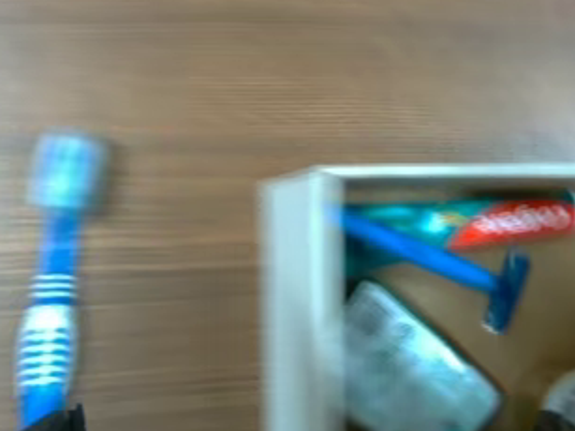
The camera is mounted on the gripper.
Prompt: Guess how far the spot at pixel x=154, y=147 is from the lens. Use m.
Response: 0.278m, roughly.

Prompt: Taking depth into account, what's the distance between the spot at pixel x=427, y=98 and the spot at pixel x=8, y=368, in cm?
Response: The distance is about 23.2cm.

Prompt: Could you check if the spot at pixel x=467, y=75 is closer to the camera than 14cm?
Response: Nope

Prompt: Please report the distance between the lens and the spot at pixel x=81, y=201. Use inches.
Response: It's roughly 10.5in from the lens.

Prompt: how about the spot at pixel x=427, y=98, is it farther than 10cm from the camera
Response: Yep

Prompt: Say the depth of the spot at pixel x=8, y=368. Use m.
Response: That's 0.265m.

